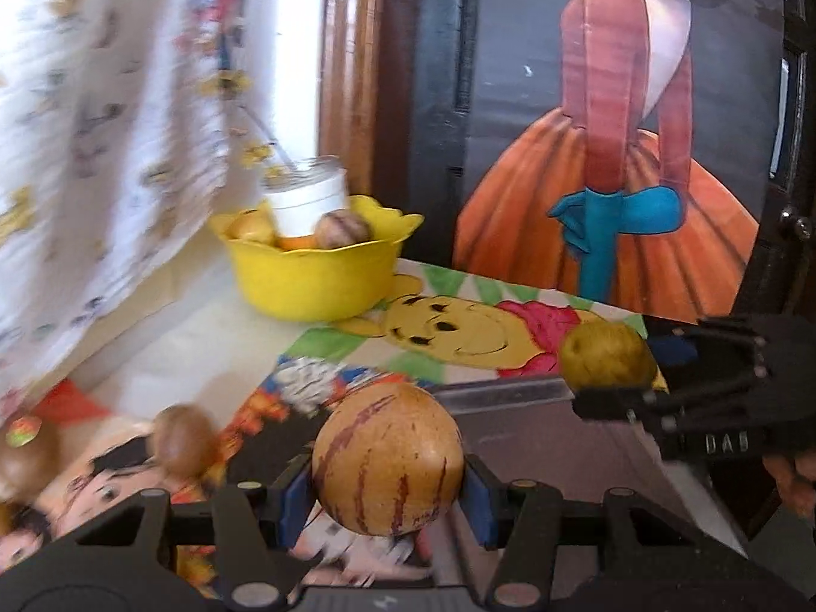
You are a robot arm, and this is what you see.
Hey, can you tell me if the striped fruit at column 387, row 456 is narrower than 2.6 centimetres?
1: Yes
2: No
2
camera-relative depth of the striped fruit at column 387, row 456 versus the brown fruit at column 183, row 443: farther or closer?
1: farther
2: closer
2
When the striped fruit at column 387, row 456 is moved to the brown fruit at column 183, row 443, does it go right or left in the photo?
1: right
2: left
2
